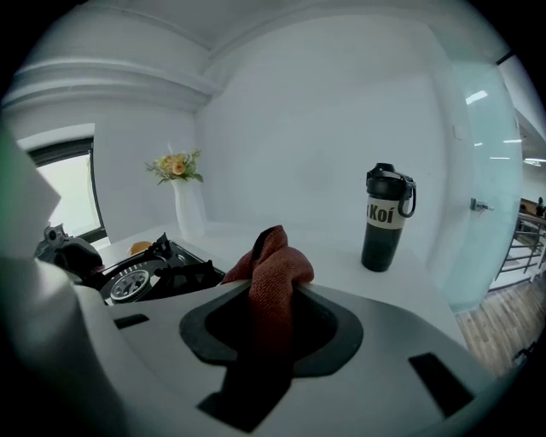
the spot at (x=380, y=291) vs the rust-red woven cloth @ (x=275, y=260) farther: the spot at (x=380, y=291)
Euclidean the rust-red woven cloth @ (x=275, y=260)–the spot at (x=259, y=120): 1060mm
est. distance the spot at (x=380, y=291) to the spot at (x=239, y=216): 1153mm
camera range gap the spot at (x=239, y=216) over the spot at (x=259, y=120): 362mm
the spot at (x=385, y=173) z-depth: 187mm
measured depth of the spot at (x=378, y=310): 48mm
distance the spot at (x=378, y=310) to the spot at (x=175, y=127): 1755mm
